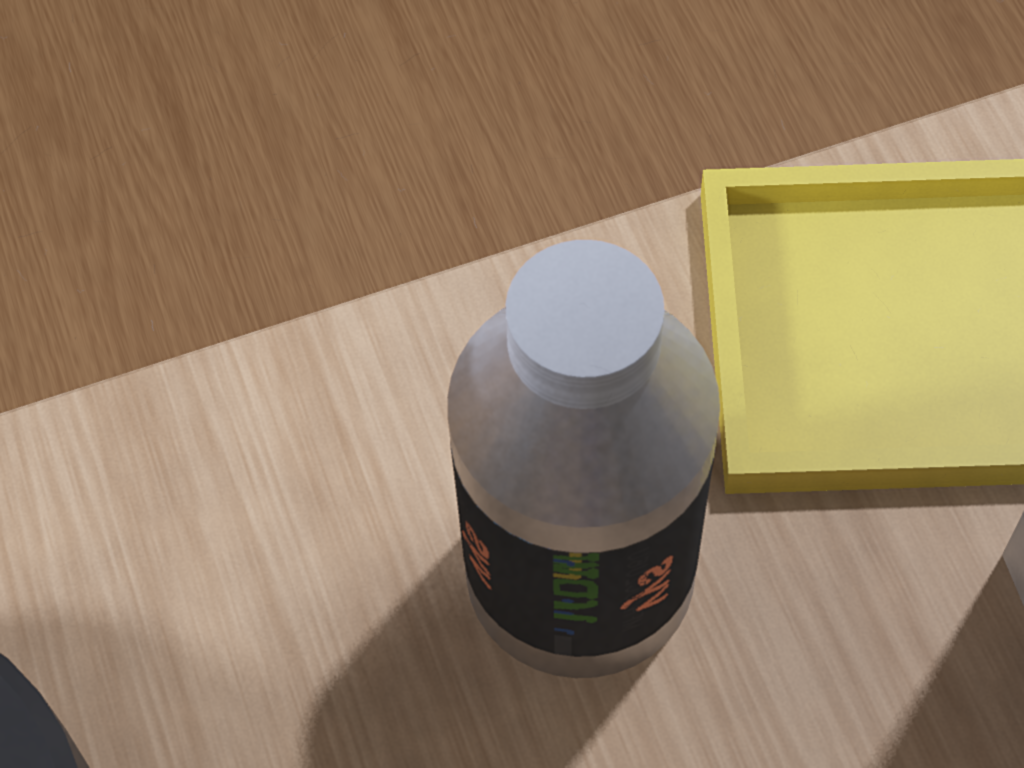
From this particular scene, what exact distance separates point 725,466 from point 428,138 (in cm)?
102.3

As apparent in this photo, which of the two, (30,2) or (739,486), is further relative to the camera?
(30,2)

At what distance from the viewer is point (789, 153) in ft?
4.84

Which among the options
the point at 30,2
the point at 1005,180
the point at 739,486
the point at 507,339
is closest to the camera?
the point at 507,339

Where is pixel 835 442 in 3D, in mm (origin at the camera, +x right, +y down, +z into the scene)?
(81, 15, 500)

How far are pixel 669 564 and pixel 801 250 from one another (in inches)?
5.05

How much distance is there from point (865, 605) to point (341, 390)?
14.4 cm

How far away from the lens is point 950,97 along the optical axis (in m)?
1.50

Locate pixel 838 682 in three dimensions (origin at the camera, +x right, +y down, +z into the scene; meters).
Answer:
(0.078, 0.071, 0.473)

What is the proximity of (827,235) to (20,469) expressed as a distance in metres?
0.22

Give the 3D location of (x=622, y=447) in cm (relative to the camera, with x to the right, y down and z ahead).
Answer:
(2.2, 1.2, 38.8)

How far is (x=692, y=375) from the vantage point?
401 mm

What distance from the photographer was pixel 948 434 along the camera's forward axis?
0.50 m

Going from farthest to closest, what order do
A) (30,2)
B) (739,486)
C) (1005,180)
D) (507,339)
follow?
(30,2), (1005,180), (739,486), (507,339)

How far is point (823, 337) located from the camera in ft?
1.69

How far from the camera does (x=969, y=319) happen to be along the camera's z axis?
51.6 cm

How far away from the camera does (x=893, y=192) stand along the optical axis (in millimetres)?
531

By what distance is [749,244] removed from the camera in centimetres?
52.8

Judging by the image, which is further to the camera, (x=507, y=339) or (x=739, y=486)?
(x=739, y=486)

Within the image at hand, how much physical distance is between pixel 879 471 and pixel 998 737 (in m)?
0.07

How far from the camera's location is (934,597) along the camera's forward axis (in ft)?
1.58

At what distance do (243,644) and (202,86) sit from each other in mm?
1090
